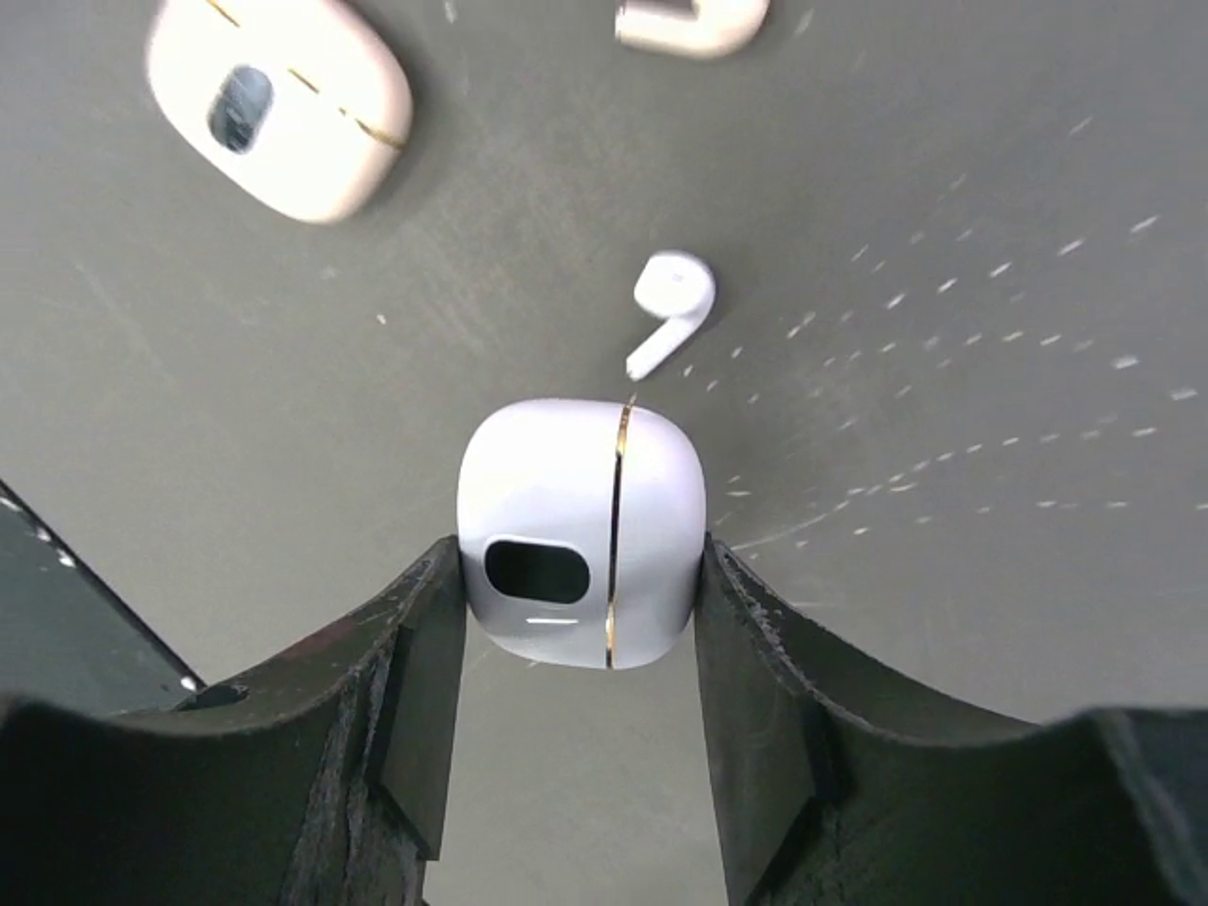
Operator: What distance is the white earbud at (676, 291) from the camera at?
Robot: ~16.9 cm
Operator: With the gripper opened to 6.4 cm, will the white charging case at (580, 495) fit between the fingers?
Robot: Yes
Operator: What's the spatial distance between the white earbud at (676, 291) and the white charging case at (580, 495)?
Robot: ~6.7 cm
Operator: Could you estimate how far the white charging case at (580, 495) is from the camera?
Robot: ~12.3 cm
